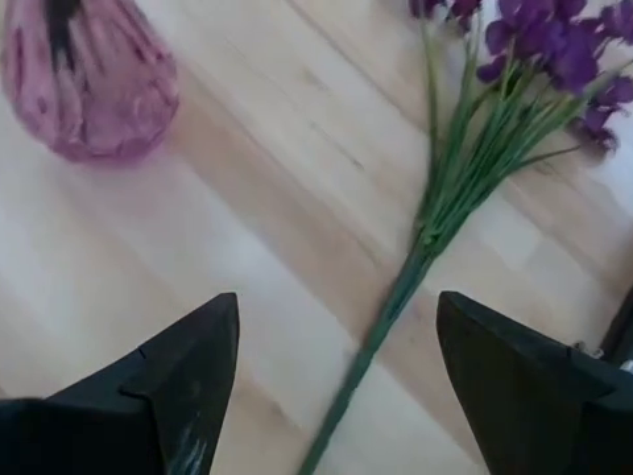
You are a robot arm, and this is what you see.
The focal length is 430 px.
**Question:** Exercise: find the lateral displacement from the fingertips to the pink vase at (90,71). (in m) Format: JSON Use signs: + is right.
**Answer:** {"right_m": -0.080}

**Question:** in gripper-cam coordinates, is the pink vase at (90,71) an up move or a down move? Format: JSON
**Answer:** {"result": "up"}

